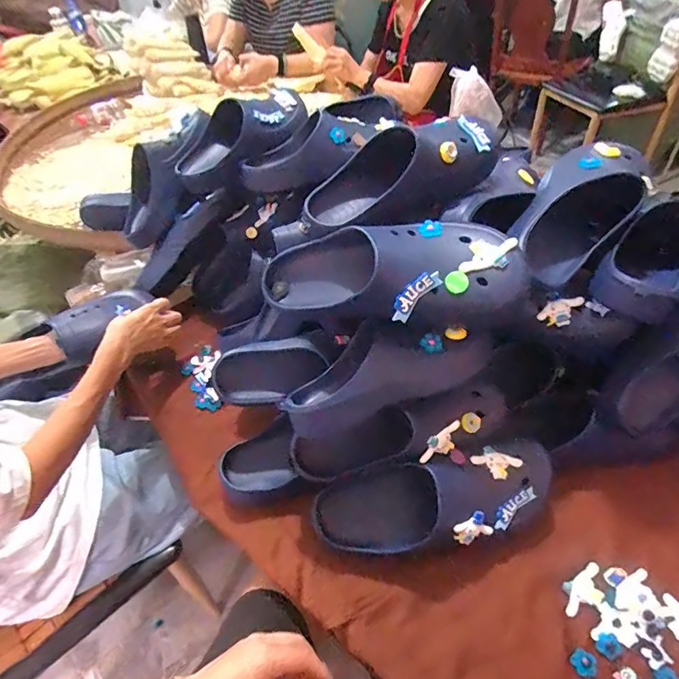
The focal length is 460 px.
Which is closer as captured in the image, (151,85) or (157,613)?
(157,613)

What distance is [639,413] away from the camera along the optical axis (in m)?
0.594

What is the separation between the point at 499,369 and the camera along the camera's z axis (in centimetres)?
56.6

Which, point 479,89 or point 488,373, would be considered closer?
point 488,373

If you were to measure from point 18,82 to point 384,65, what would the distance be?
1639 millimetres

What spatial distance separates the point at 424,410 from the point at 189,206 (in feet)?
2.087

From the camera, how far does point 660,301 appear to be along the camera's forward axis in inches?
21.50

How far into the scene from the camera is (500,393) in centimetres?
58.5

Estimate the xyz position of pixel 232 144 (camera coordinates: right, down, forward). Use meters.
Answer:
(-0.191, -0.348, 0.817)

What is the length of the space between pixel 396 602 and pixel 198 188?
0.757 metres

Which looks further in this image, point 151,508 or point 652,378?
point 151,508

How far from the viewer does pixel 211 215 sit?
91.4 cm

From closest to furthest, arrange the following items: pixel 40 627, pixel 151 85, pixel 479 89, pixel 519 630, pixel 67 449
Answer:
pixel 519 630 → pixel 67 449 → pixel 40 627 → pixel 479 89 → pixel 151 85

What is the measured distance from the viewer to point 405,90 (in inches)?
54.76

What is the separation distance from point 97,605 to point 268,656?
1.596 feet

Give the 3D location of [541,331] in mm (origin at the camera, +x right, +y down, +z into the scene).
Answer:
(249, -10, 566)

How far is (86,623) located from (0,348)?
0.484 metres

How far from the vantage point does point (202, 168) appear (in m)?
0.822

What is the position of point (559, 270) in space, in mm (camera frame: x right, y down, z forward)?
(260, -81, 542)

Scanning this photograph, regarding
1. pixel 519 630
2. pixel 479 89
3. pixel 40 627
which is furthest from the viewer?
pixel 479 89

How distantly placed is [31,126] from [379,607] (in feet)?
6.322

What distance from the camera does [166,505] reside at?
2.631ft

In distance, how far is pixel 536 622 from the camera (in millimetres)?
530
